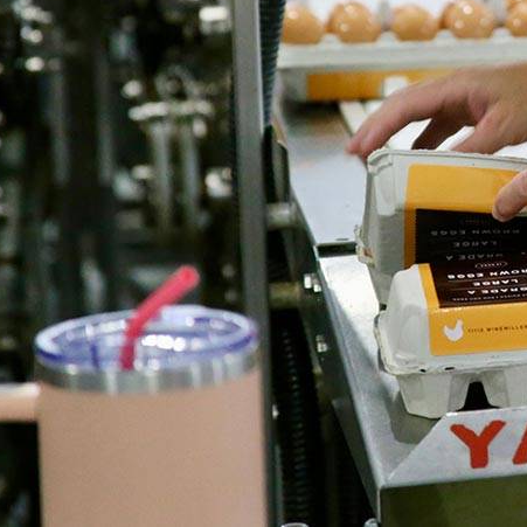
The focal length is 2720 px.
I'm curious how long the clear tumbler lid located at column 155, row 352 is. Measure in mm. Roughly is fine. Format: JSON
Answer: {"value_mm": 95}
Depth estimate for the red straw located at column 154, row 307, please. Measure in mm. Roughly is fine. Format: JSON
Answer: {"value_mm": 1187}
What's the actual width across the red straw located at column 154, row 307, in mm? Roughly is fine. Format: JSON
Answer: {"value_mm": 8}
